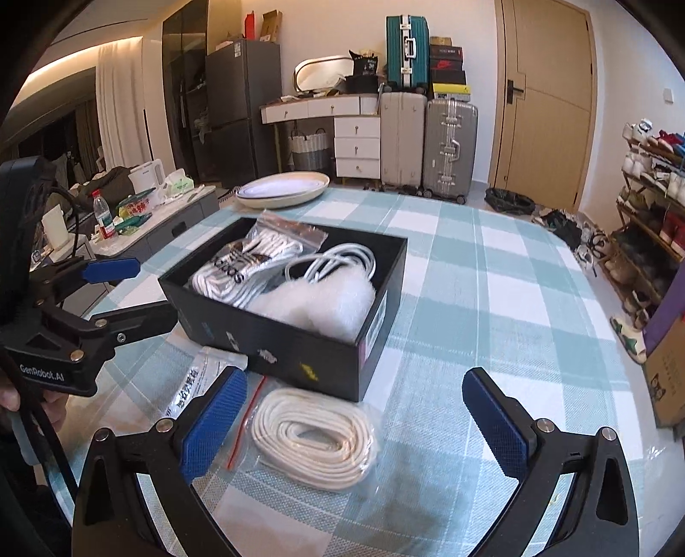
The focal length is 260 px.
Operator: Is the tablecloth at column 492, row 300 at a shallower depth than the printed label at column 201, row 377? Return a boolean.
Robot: false
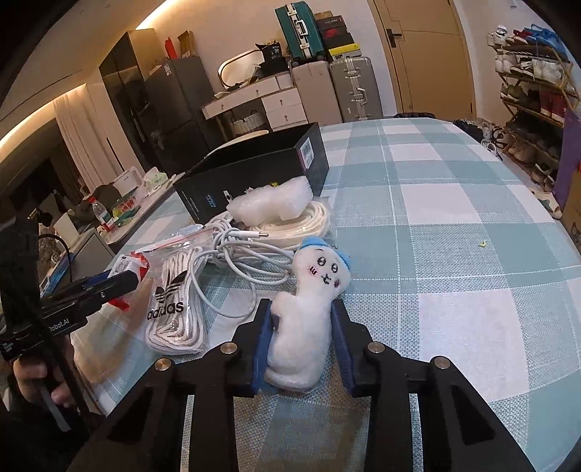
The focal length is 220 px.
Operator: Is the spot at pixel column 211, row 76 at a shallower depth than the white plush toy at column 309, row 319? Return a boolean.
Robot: false
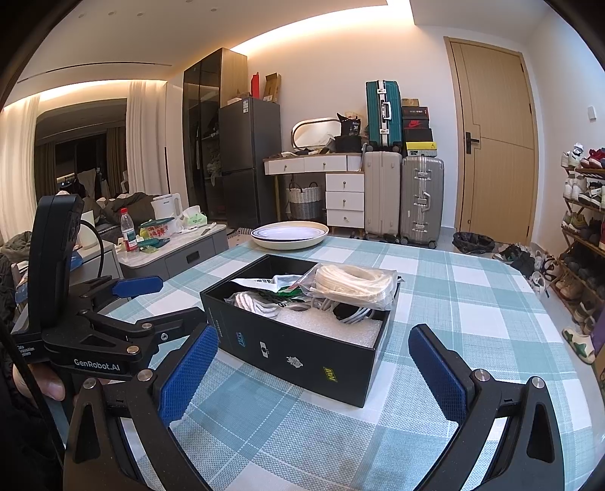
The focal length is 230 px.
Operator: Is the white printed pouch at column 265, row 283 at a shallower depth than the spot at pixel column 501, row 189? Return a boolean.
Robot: true
